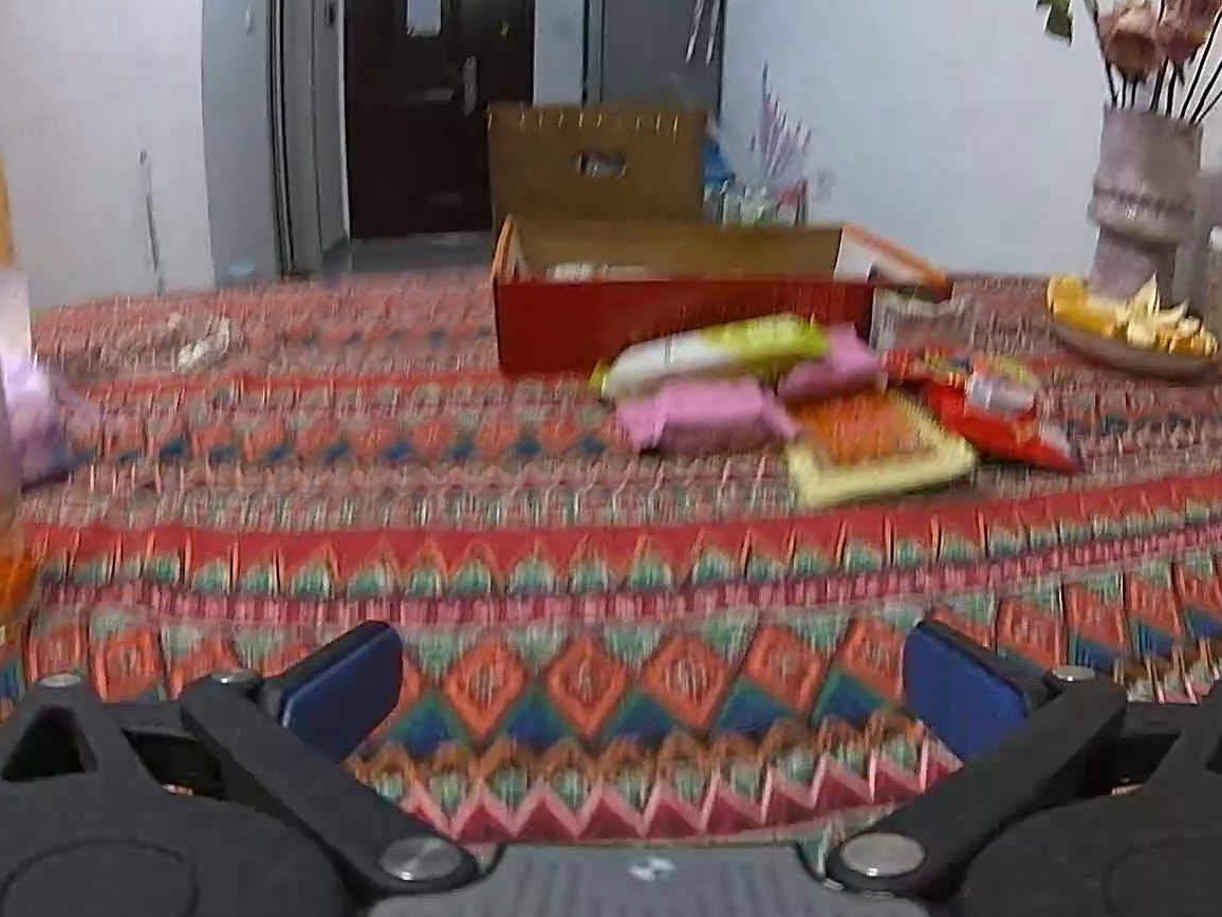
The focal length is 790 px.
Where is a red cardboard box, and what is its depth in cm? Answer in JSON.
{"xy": [581, 323], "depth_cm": 51.3}
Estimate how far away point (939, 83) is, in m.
1.400
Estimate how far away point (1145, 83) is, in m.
0.668
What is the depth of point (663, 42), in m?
2.913
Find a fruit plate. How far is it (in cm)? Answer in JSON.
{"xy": [1127, 356], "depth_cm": 56.6}
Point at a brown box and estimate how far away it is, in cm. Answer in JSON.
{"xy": [557, 161], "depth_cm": 132.5}
